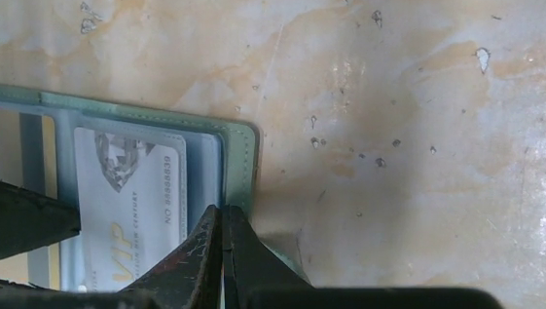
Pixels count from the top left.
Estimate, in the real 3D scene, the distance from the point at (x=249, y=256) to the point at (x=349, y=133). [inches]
2.2 in
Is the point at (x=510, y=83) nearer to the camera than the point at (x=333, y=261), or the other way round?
the point at (x=510, y=83)
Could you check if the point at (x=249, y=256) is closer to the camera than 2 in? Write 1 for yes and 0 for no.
0
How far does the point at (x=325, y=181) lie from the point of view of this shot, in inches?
5.5 in
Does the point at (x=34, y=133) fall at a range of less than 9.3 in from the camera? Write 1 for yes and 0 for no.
1
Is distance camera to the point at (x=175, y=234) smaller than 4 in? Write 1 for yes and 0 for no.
0
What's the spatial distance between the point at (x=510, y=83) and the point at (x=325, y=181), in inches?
2.3 in
